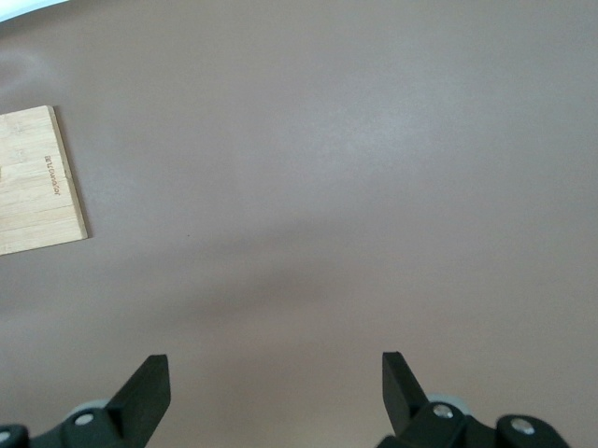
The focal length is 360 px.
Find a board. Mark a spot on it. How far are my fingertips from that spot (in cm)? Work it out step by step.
Where the fingertips would meet: pixel (277, 357), depth ≈ 16.4 cm
Board: pixel (40, 210), depth ≈ 63.4 cm
Forward = object depth - fingertip depth = 63.4 - 16.4 = 47.0 cm
Right of the fingertips ≈ -45.1 cm
Down from the fingertips ≈ -8.6 cm
Total distance = √(forward² + right² + down²) = √(47.0² + (-45.1)² + (-8.6)²) = 65.7 cm
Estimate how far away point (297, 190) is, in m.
0.622
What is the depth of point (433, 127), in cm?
59.4
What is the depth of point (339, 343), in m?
0.655
